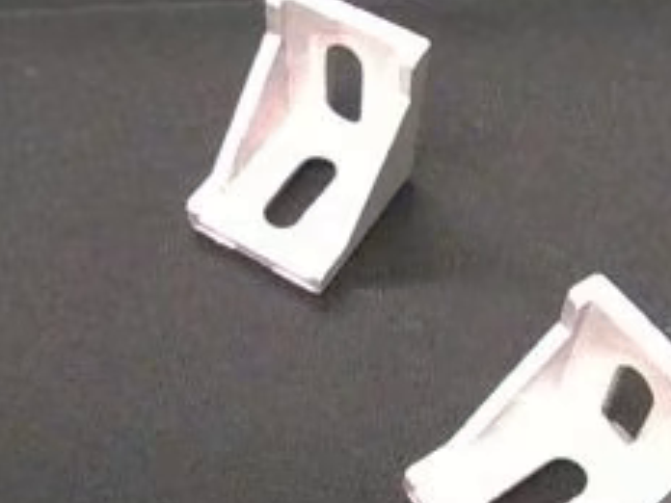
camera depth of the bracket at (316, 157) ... 26cm
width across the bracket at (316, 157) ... 4cm
